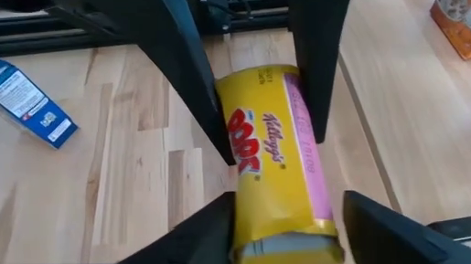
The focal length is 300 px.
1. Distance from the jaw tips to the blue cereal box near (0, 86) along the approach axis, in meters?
0.213
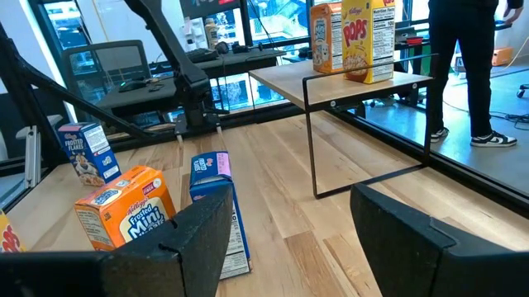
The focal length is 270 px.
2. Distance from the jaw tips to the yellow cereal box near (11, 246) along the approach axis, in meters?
0.126
